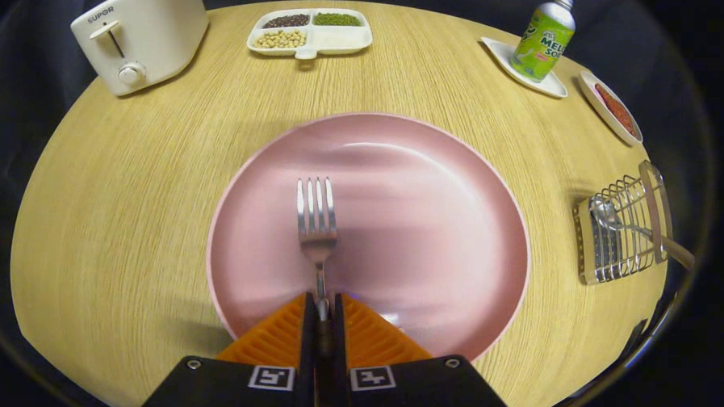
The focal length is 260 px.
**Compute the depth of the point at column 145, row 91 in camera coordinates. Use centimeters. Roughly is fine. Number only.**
21

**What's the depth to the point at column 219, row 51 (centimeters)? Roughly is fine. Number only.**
26

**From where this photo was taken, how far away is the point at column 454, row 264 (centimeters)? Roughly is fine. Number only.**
17

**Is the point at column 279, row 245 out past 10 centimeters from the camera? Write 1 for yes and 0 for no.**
1

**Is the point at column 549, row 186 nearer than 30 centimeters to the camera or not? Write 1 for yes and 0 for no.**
1

